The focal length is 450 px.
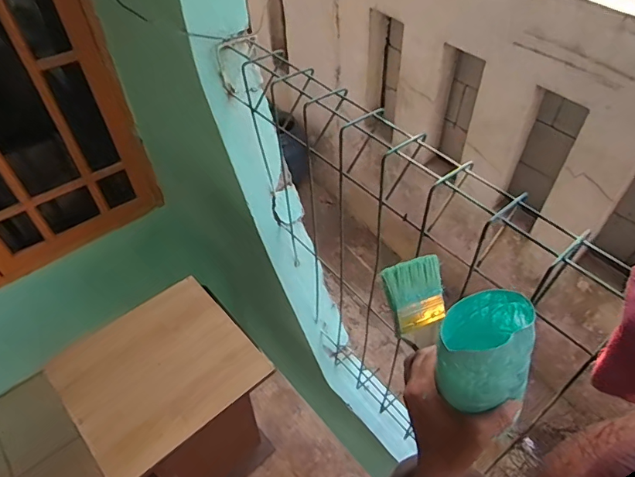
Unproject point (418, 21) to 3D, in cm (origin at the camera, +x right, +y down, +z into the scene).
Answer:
(41.9, -89.3, 184.1)

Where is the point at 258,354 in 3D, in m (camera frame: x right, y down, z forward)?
(-0.114, 0.227, 0.896)

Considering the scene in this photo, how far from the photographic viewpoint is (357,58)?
7.379 feet

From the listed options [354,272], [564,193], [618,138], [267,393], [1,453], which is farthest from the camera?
[354,272]

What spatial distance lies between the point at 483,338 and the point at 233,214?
164.7 cm

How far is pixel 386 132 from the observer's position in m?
2.369

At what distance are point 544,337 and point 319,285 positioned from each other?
1521mm

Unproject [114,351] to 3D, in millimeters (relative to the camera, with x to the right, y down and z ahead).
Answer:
(-403, 226, 926)

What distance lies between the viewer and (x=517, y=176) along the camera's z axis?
2020 millimetres

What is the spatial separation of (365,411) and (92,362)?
0.877 meters

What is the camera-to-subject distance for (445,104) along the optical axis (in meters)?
1.997

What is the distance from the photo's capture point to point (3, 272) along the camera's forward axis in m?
1.801

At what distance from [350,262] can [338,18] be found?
4.473 ft

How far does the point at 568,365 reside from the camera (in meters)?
2.252

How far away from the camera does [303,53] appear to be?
2583 mm

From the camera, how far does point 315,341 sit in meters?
1.430

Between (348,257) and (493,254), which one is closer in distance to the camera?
(493,254)

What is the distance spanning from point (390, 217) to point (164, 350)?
1.848m

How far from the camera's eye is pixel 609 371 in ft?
1.771

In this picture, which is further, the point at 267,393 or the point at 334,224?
the point at 334,224

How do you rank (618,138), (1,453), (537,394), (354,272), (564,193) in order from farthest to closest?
1. (354,272)
2. (537,394)
3. (1,453)
4. (564,193)
5. (618,138)

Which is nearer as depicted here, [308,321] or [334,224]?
[308,321]

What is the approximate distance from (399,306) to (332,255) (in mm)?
2402
